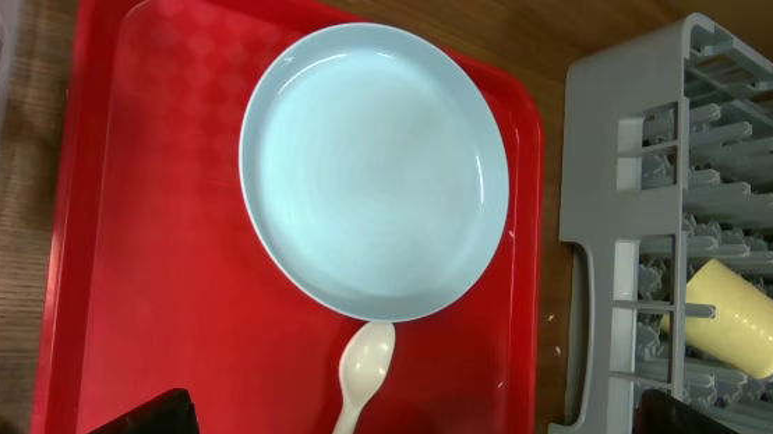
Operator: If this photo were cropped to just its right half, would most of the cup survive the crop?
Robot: yes
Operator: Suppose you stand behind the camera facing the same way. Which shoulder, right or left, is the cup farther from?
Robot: left
